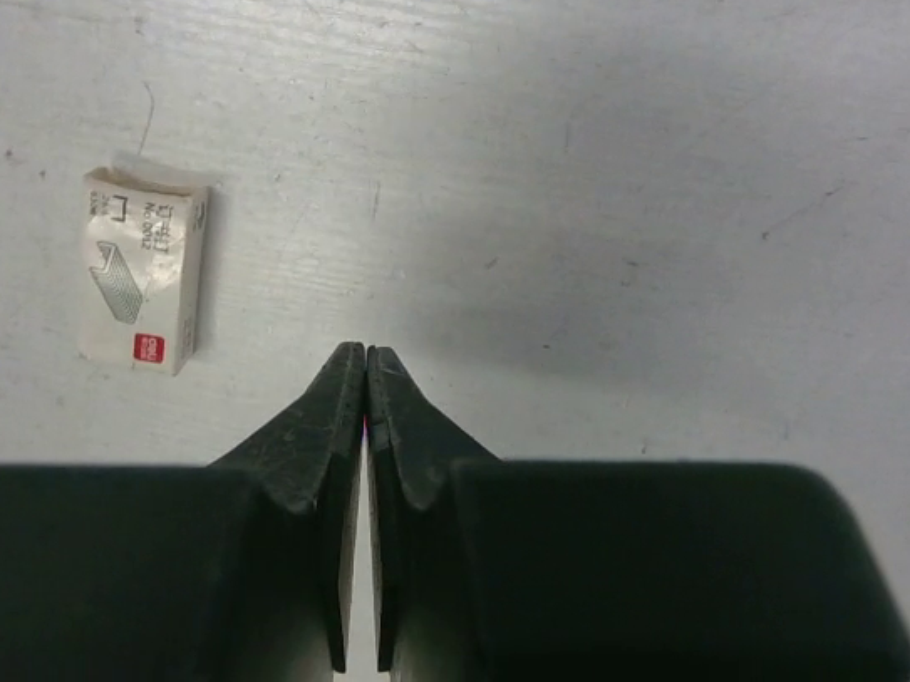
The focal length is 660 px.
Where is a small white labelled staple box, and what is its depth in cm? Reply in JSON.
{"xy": [143, 233], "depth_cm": 17.8}
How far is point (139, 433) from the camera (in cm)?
21.4
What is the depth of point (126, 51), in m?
0.179
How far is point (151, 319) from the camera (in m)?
0.185
